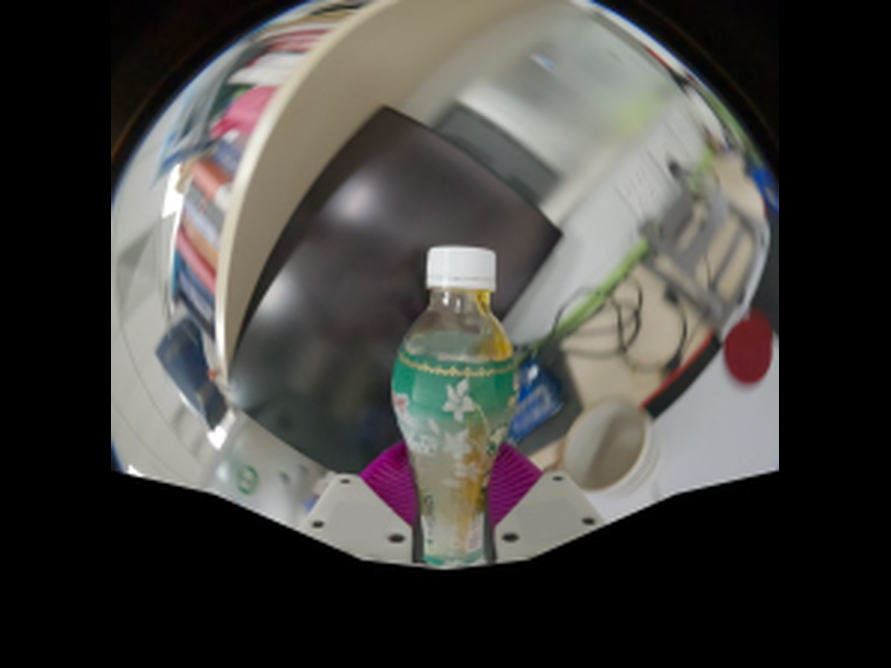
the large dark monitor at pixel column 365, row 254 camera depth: 12 inches
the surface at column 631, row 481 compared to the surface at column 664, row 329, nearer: the surface at column 631, row 481
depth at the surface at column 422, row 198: 12 inches
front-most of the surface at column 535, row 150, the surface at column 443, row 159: the surface at column 443, row 159
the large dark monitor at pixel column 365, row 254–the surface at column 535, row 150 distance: 12 inches
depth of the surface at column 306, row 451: 15 inches
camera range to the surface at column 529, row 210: 12 inches
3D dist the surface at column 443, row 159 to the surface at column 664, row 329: 14 inches
